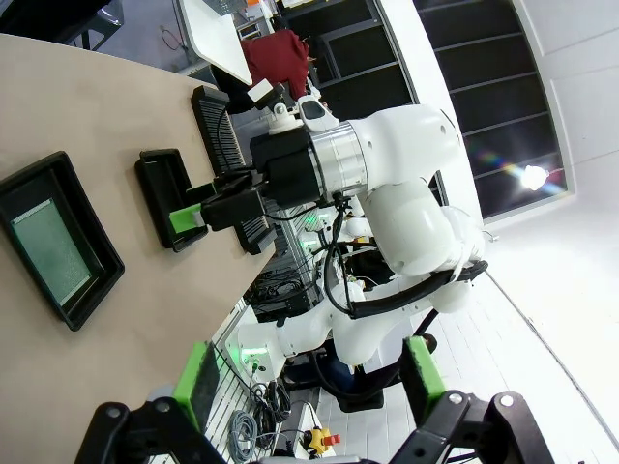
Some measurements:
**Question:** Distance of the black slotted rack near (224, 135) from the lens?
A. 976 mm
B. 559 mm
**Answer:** A

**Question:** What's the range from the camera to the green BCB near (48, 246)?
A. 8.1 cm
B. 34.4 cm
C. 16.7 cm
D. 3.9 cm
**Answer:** B

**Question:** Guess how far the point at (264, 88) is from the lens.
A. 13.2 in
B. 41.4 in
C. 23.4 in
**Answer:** A

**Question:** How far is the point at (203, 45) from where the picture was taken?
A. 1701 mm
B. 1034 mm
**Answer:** B

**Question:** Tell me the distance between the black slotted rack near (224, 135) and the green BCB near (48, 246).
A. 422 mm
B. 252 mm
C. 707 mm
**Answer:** C

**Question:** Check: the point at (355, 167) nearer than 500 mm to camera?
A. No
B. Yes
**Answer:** B

